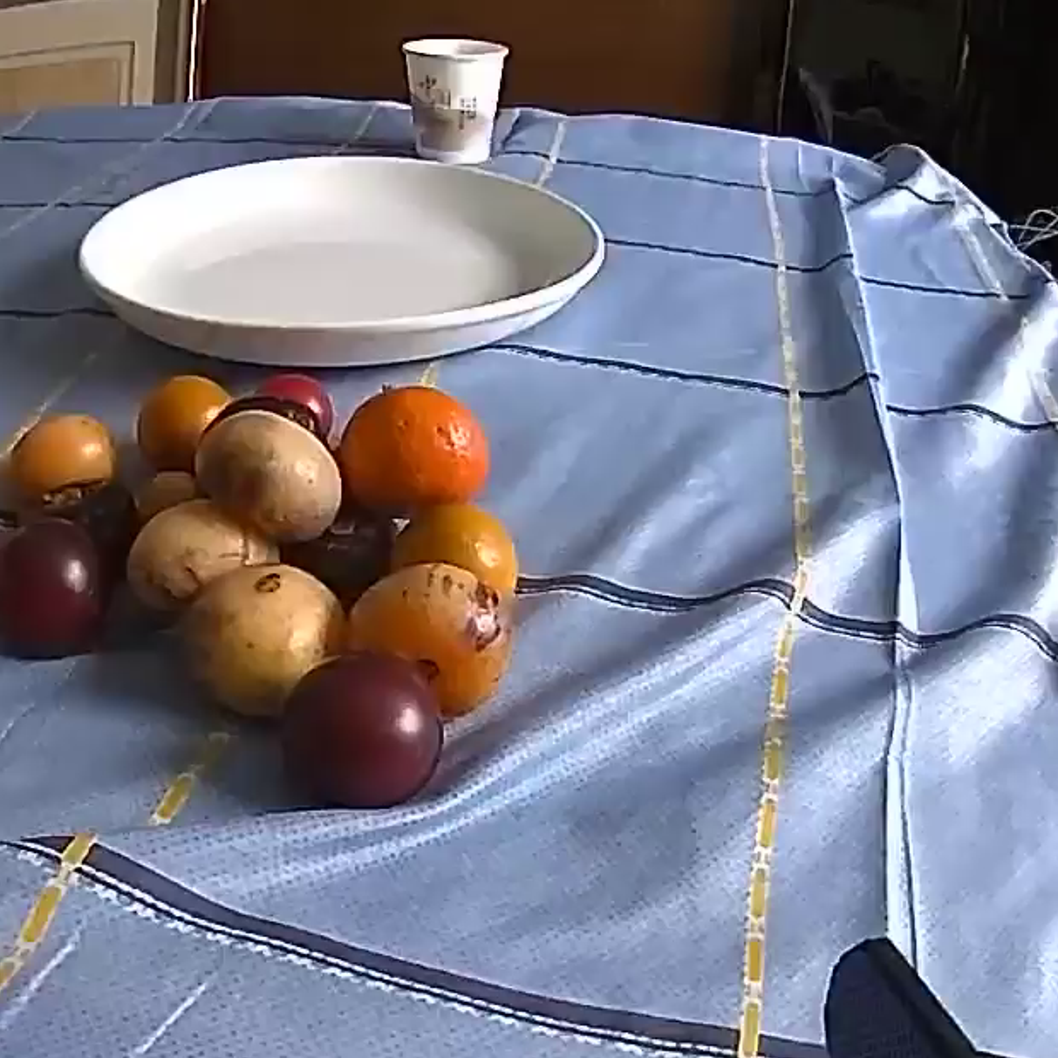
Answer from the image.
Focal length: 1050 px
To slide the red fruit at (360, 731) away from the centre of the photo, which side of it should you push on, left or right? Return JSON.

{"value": "right"}

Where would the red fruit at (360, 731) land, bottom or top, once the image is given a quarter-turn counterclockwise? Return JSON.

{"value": "bottom"}

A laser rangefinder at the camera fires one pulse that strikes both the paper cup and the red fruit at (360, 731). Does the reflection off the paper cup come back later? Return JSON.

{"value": "yes"}

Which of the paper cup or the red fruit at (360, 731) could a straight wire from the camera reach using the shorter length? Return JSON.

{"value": "the red fruit"}

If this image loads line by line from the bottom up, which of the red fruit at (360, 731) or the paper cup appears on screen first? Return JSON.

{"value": "the red fruit"}

